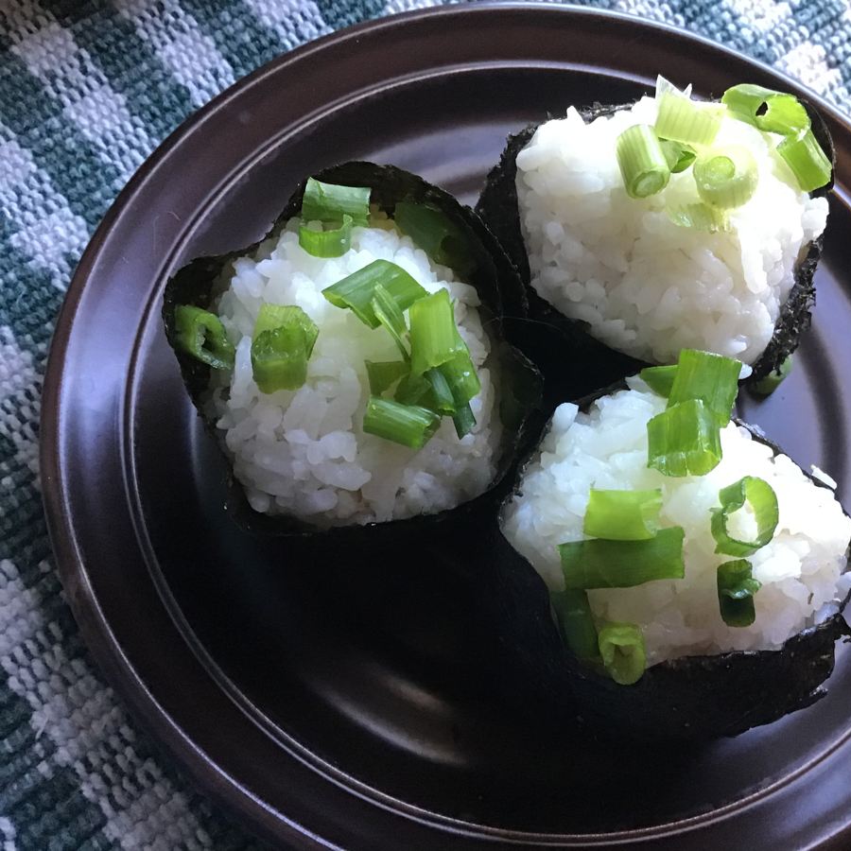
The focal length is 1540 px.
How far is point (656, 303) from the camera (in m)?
0.313
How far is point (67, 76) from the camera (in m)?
0.356
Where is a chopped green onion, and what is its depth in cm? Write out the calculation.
Pixel: (623, 561)
Edge pixels: (563, 567), (681, 554)
Size in pixels = sqrt((681 - 563)^2 + (567 - 554)^2) = 119 px
Physical size ≈ 2.2 cm
Distance from the camera = focal length * physical size / size in pixels = 1540 * 2.2 / 119 = 28.5 cm
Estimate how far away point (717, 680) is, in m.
0.290
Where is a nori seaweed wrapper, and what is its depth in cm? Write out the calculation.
Pixel: (493, 312)
Edge pixels: (193, 261), (537, 410)
Size in pixels = sqrt((537 - 193)^2 + (410 - 261)^2) = 375 px
Physical size ≈ 7.6 cm
Distance from the camera = focal length * physical size / size in pixels = 1540 * 7.6 / 375 = 31.2 cm
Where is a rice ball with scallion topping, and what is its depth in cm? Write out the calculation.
Pixel: (688, 507)
Edge pixels: (529, 466), (845, 596)
Size in pixels = sqrt((845 - 529)^2 + (596 - 466)^2) = 342 px
Physical size ≈ 6.5 cm
Distance from the camera = focal length * physical size / size in pixels = 1540 * 6.5 / 342 = 29.3 cm
